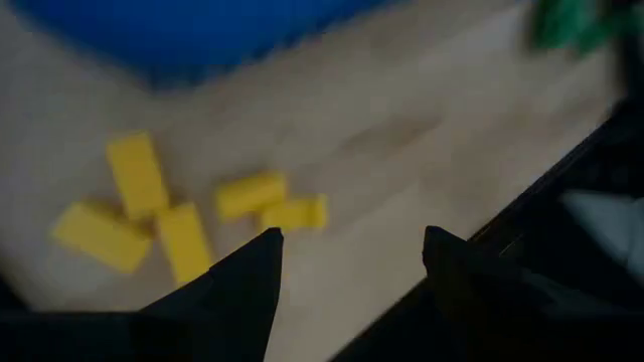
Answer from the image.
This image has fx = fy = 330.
<question>If I'm looking through this camera, how far away is the yellow block located at (91, 230) in inches?</question>
<answer>about 9 inches</answer>
